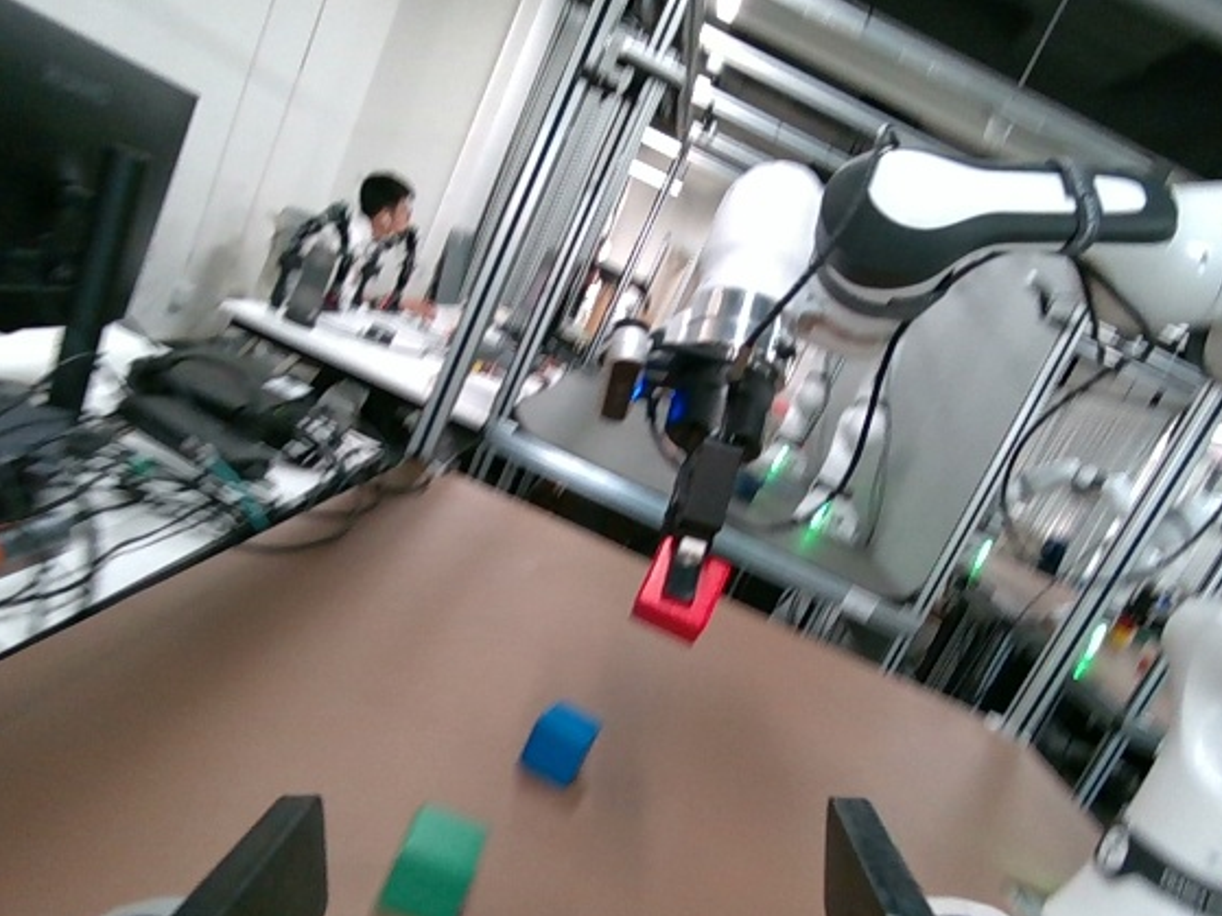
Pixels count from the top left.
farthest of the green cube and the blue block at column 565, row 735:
The blue block
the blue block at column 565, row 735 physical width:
4.9 centimetres
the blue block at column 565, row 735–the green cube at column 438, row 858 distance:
22.0 centimetres
